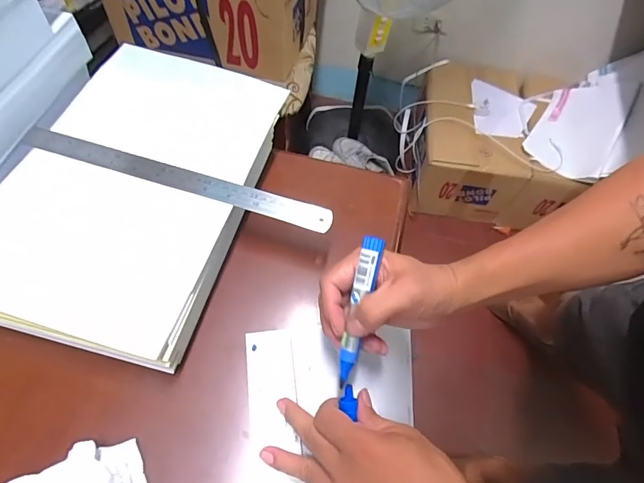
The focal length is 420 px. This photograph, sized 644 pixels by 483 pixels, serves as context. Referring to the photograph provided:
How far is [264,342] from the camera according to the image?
403 millimetres

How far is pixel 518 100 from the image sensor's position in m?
1.328

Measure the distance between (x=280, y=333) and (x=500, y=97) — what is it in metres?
1.234

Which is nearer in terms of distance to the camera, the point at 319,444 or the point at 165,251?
the point at 319,444

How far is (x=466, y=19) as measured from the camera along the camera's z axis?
1262 mm

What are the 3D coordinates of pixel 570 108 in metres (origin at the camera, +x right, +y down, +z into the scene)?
(0.745, -0.397, 1.262)

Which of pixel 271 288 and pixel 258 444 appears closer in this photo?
pixel 258 444

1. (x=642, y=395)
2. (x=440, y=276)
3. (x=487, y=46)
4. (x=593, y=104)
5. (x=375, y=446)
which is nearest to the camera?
(x=375, y=446)

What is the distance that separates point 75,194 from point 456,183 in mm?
1069

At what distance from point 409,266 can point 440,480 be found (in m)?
0.152

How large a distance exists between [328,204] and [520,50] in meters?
1.226

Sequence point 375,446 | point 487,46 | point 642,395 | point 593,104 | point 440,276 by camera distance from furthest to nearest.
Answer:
point 487,46
point 593,104
point 642,395
point 440,276
point 375,446

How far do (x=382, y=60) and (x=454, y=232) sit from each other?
0.603 meters

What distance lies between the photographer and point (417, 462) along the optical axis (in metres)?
0.292

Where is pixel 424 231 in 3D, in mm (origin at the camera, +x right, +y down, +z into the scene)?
(352, -33, 1444)

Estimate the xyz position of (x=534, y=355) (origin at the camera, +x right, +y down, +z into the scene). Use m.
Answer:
(0.615, 0.331, 1.222)

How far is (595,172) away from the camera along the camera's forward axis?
111.8 cm

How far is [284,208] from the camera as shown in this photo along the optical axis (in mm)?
411

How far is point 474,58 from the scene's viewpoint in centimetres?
139.3

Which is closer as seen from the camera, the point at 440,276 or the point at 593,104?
the point at 440,276

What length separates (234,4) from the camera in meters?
0.906

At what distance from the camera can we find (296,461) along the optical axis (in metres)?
0.338

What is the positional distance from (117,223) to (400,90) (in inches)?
53.07
